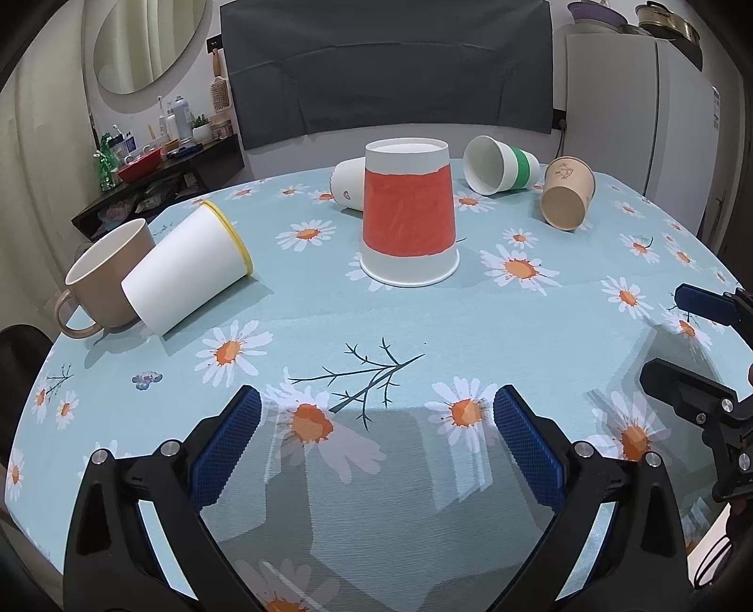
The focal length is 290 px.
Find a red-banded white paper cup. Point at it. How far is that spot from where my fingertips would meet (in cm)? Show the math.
Where the fingertips would meet: pixel (375, 382), depth ≈ 13.1 cm
Red-banded white paper cup: pixel (408, 219), depth ≈ 17.1 cm
Forward = object depth − fingertip depth = 17.1 − 13.1 = 4.0 cm
Right of the fingertips ≈ 2.0 cm
Down from the fingertips ≈ -8.8 cm
Distance = √(forward² + right² + down²) = √(4.0² + 2.0² + (-8.8)²) = 9.9 cm
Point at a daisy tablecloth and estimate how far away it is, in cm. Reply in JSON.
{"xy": [377, 330], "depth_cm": 17.0}
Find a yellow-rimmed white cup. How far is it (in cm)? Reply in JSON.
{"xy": [188, 269], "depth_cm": 16.5}
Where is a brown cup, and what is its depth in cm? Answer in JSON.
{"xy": [567, 198], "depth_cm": 22.7}
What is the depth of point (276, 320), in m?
0.183
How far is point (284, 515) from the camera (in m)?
0.094
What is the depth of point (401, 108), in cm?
79.5
